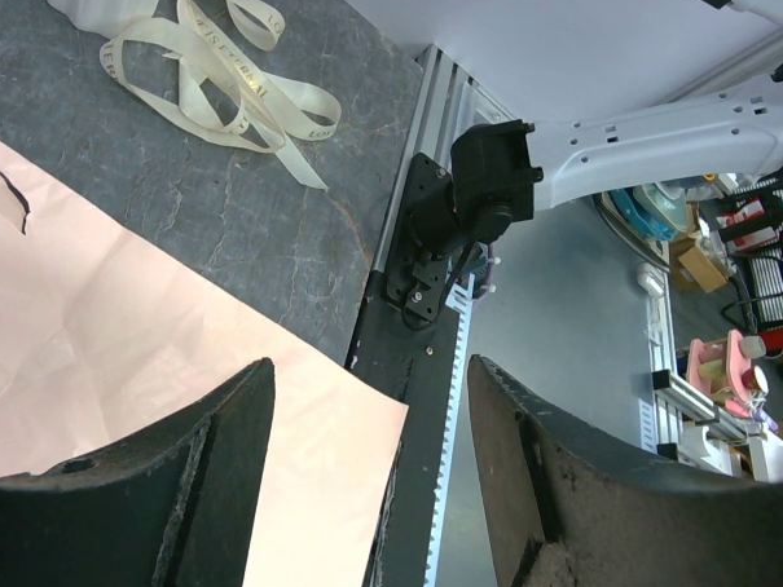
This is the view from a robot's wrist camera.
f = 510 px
For the fingers to line up with the cream ribbon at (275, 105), the hand should shift 4 inches to the left.
The range from the camera to the cream ribbon is 19 inches.
